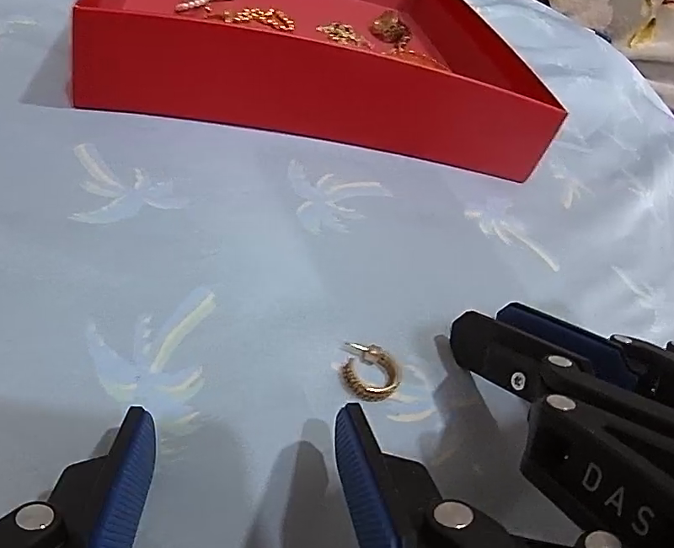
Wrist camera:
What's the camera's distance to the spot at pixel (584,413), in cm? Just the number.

9.9

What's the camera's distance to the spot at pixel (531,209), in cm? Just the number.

26.0

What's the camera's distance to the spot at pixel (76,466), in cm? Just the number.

8.6

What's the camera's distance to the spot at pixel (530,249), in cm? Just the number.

23.4

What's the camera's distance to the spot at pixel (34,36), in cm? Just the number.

23.3

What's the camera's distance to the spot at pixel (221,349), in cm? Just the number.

14.5

